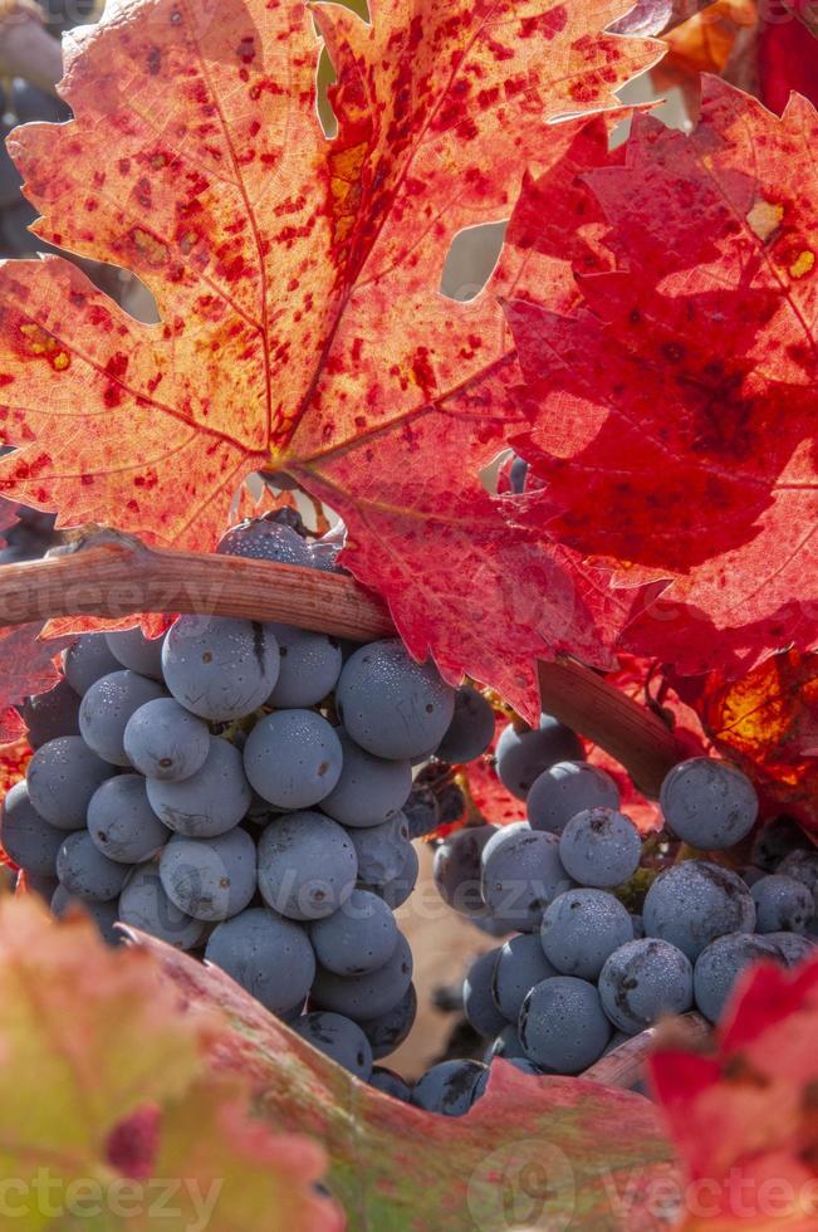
Check whether the width of the blue-gray grape at (393, 702) is under 32 mm. Yes or no?
Yes.
I'd like the distance from the camera to the blue-gray grape at (393, 702). (in millimetres)
230 mm.
